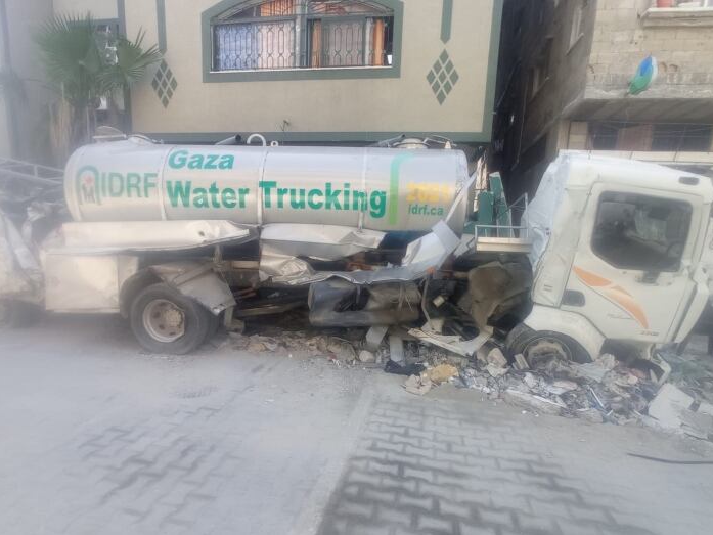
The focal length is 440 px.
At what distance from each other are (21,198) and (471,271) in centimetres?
607

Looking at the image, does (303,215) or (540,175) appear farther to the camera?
(540,175)

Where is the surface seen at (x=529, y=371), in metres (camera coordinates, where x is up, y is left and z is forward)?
(-1.06, -1.75, 4.53)

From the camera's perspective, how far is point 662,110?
7784mm

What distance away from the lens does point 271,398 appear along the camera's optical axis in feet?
13.4

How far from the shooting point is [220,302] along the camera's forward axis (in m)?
4.94

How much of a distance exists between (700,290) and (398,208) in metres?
2.97

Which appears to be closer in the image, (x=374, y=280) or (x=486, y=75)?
(x=374, y=280)

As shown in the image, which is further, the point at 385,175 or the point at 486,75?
the point at 486,75

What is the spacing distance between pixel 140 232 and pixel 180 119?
5.08 m

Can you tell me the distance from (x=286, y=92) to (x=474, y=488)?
7.76 meters

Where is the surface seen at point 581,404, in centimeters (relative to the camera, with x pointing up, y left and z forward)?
(-127, -208, 414)

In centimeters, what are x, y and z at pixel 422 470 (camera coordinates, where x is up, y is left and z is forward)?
(-141, -46, 310)

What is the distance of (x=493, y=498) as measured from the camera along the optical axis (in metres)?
2.84

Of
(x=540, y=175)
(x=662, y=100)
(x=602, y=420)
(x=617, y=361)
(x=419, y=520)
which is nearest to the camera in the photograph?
(x=419, y=520)

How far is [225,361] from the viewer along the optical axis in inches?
192

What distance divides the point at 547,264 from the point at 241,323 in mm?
3688

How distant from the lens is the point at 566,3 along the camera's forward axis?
9105 mm

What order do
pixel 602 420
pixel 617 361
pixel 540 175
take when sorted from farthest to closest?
1. pixel 540 175
2. pixel 617 361
3. pixel 602 420

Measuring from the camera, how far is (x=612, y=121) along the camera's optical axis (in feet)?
27.9

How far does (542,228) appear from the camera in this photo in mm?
4559

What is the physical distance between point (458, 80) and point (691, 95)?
3623 mm

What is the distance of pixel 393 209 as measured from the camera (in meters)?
5.01
